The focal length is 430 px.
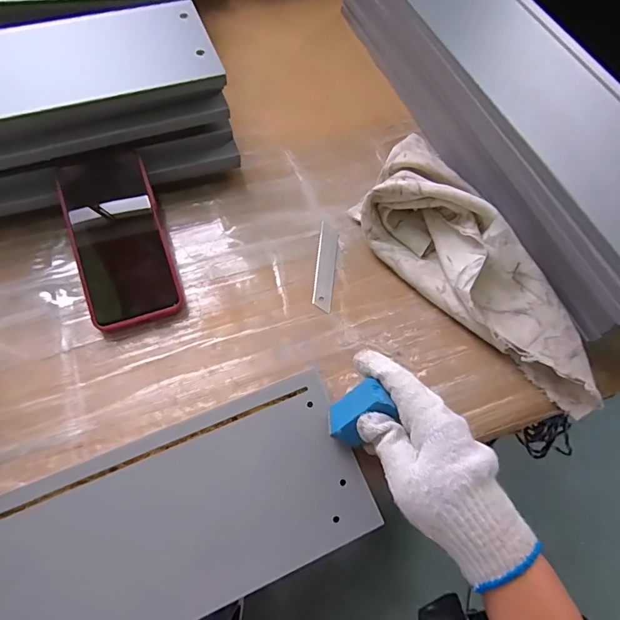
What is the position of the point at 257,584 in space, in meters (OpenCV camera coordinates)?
(-0.037, 0.190, 0.300)

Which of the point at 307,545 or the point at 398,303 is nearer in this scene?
the point at 307,545

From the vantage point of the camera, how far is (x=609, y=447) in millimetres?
1259

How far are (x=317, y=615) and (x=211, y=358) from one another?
892 millimetres

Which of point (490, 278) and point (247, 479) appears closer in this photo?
point (247, 479)

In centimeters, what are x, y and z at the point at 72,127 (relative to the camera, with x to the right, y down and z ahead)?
(-21.9, -16.8, 39.9)

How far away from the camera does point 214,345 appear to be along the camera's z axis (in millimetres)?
389

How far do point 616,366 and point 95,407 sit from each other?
1.569 ft

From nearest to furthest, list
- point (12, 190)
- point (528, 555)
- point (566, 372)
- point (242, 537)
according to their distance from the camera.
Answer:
point (528, 555) < point (242, 537) < point (566, 372) < point (12, 190)

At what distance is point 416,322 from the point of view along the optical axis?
407 millimetres

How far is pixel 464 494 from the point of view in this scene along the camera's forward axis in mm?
261

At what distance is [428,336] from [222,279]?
0.666 feet

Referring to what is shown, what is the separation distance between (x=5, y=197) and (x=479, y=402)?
1.585 ft

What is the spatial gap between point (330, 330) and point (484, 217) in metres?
0.18

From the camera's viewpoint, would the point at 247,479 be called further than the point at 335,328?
No

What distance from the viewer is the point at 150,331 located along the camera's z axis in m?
0.39

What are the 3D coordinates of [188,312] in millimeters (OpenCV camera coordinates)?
(-112, 2, 400)

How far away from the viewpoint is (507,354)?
39.6 centimetres

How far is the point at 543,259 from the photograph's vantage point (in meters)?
0.41

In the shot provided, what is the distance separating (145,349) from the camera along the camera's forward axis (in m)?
0.38

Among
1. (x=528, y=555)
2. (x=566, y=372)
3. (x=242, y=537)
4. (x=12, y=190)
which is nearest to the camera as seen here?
(x=528, y=555)

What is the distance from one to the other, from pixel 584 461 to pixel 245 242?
1315 mm

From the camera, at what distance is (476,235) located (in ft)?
1.30
